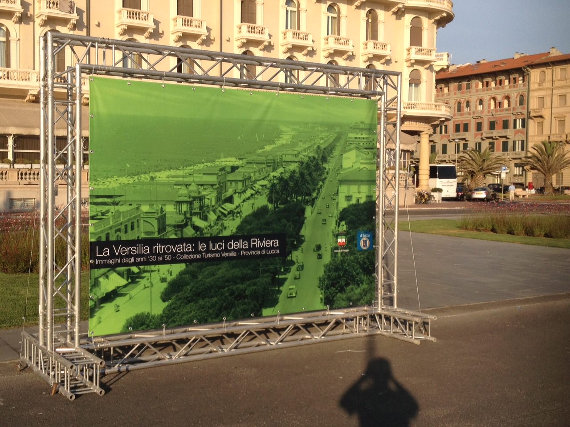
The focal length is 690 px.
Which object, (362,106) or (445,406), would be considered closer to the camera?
(445,406)

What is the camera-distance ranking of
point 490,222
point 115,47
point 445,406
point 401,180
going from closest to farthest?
point 445,406
point 115,47
point 490,222
point 401,180

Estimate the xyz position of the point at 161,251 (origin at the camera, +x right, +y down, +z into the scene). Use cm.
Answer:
(-136, 42, 757)

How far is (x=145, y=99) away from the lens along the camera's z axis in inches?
294

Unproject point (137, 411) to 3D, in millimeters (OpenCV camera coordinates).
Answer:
(-1318, 1768, 6121)

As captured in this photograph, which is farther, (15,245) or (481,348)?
(15,245)

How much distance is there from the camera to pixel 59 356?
6781 millimetres

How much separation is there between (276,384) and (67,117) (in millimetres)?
3652

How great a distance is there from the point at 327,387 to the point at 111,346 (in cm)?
233

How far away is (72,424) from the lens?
5.75m

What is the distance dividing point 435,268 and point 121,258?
32.4ft

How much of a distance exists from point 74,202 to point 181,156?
1355 mm

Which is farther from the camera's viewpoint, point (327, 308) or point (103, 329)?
point (327, 308)

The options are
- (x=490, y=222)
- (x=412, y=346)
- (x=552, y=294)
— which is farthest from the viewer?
(x=490, y=222)

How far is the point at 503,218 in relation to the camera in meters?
25.7

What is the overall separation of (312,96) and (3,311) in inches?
219

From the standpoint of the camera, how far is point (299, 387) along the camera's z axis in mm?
6969

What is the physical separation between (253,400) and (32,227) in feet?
30.9

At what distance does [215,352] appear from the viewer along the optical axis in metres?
8.09

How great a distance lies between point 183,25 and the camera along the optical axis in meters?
40.4

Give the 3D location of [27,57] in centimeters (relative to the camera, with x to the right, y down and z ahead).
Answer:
(-1373, -834, 3653)

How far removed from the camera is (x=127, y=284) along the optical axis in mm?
7430

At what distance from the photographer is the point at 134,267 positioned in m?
7.43
